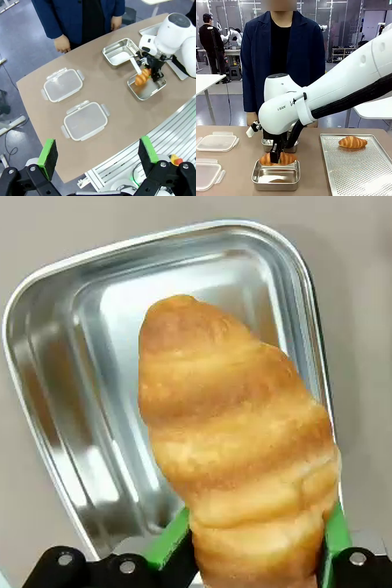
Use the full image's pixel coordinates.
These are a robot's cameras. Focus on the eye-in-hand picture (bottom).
**Can you tell how far the open steel container @ [62, 374] is from the camera, in cm? Reply in plain English.**
Looks like 20.6 cm.

**What's the straight distance from pixel [263, 522] over to the open steel container @ [62, 374], in cm? Reply in plain English.**
My estimate is 13.7 cm.

**Which is further into the scene, pixel [356, 425] or pixel [229, 495]? Reply in plain English.**
Pixel [356, 425], it's more distant.

**Can you tell how far the croissant @ [234, 450] is from the camera, in cm? Reply in plain English.**
10.5 cm, roughly.

**Is pixel [167, 494] in excess of 40 cm from the lens? Answer yes or no.**
No.

**Of pixel [244, 420] and pixel [25, 216], which is a longer way from the camera? Reply in plain English.**
Probably pixel [25, 216].

**For this photo, is pixel [8, 489] or pixel [263, 522] closer to the camera? Reply in plain English.**
Pixel [263, 522] is the nearer one.

